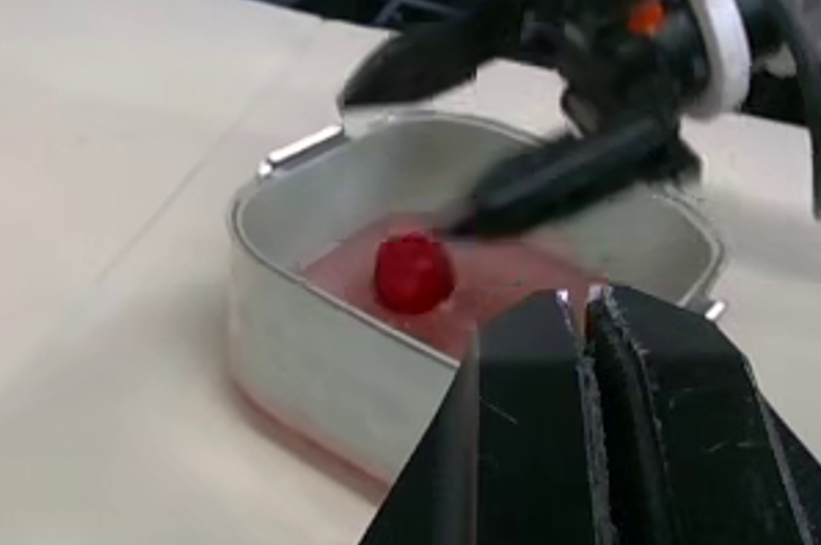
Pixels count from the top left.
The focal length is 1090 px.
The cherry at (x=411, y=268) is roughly 2.8 centimeters across.
